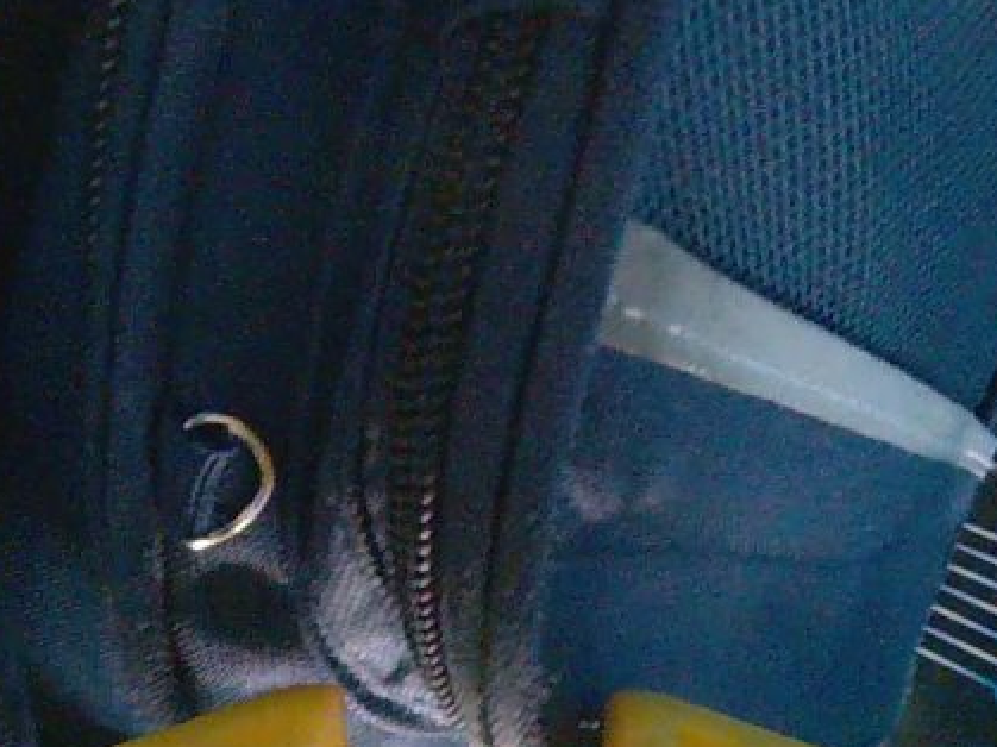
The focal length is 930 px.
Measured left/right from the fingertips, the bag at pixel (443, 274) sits 0.3 cm to the left.
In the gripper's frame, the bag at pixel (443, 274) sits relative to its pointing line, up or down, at 4.7 cm up.
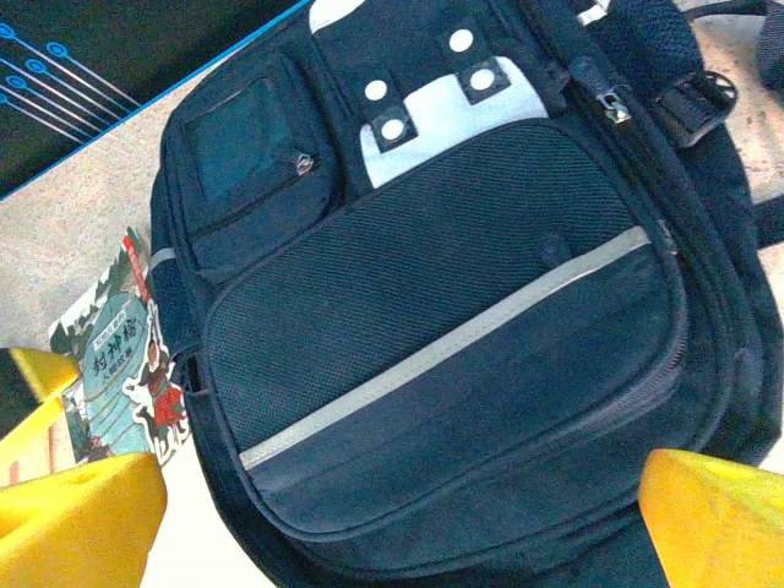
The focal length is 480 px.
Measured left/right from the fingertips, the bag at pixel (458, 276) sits 3.0 cm to the right.
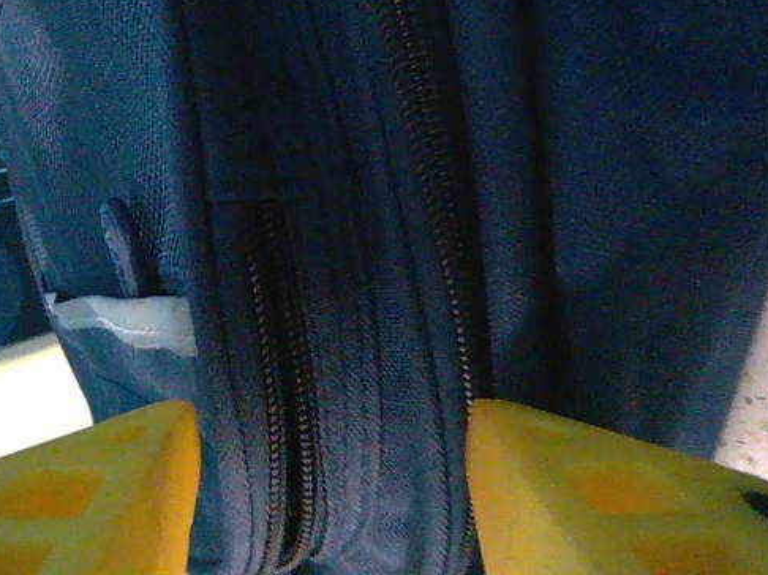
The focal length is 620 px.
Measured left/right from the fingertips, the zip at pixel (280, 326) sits 0.9 cm to the left.
